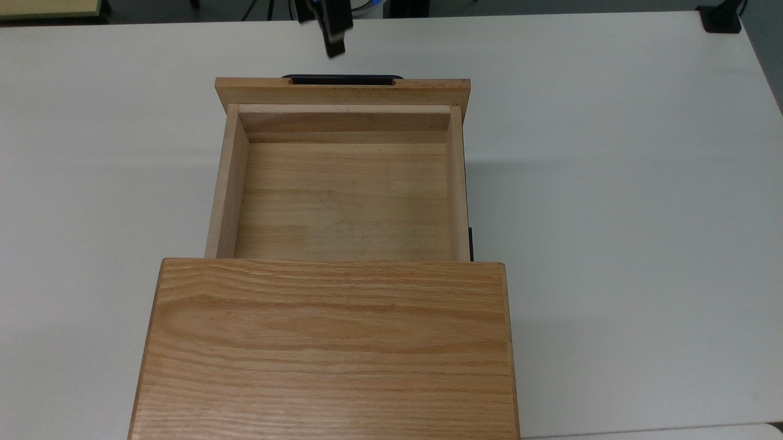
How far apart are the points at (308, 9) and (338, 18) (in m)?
0.105
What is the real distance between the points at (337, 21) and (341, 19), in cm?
0.5
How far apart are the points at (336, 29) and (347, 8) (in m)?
0.024
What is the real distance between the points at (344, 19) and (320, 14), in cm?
2.7
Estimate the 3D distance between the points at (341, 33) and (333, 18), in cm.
4.2
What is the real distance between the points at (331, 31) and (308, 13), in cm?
11.5
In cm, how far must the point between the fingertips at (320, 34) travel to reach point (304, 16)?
3.7
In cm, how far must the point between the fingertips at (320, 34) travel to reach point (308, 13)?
3.8
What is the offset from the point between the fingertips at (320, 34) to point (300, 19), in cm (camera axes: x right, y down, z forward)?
-2.6, -2.3, 1.5
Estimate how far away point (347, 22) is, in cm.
57.2
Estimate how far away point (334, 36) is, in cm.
59.6
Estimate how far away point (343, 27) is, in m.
0.573
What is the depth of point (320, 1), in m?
0.572
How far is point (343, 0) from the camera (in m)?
0.549
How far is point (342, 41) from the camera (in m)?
0.606
